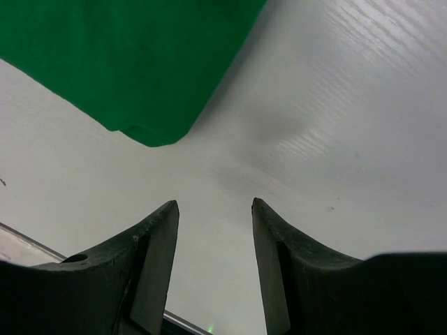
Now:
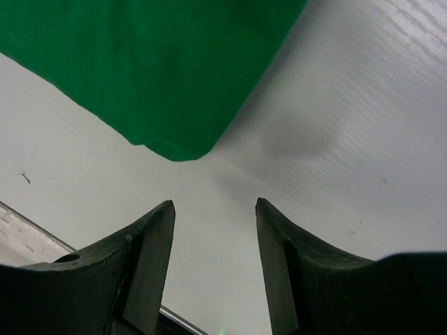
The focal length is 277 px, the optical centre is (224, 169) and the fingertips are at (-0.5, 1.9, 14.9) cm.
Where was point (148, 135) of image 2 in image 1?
[125, 119]
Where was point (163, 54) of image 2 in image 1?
[138, 38]
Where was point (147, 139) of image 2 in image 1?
[123, 124]
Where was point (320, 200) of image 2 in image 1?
[300, 179]
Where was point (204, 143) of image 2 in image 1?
[180, 126]
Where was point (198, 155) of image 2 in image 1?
[175, 139]
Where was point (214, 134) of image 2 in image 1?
[191, 116]
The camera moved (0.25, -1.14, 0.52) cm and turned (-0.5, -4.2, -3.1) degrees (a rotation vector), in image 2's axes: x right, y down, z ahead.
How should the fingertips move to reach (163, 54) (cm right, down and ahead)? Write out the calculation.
Match in image 1: (138, 38)
Lens distortion: small, but the parallax is too slight for a reliable depth
Depth ~ 13.4 cm
Right of the camera = (x - centre x) * depth / focal length = (163 - 224) * 13.4 / 277 = -3.0 cm
Down from the camera = (y - centre y) * depth / focal length = (54 - 169) * 13.4 / 277 = -5.6 cm
Offset = (right, down, depth) - fingertips = (-3.0, -5.6, 13.4) - (-0.5, 1.9, 14.9) = (-2.5, -7.5, -1.5) cm
Between the fingers? no
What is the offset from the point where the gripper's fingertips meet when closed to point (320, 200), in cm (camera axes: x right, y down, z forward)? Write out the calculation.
Match in image 1: (300, 179)
Lens distortion: small
Corrected for the turn = (300, 179) rotated by (0.5, 4.2, 3.1) degrees = (322, 182)
Shift in y = 182 - 200 = -18 px
Pixels from centre = 182 - 169 = 13 px
Depth = (focal length * move down - pixels from centre * move ahead) / shift = (277 * (-1.14) - 13 * 0.52) / (-18) = (-315.78 - 6.76) / (-18) = -322.54 / (-18) = 17.9 cm
Right of the camera = (x - centre x) * depth / focal length = (320 - 224) * 17.9 / 277 = 6.2 cm
Down from the camera = (y - centre y) * depth / focal length = (200 - 169) * 17.9 / 277 = 2.0 cm
Offset = (right, down, depth) - fingertips = (6.2, 2.0, 17.9) - (-0.5, 1.9, 14.9) = (6.7, 0.1, 3.0) cm
Between the fingers? no
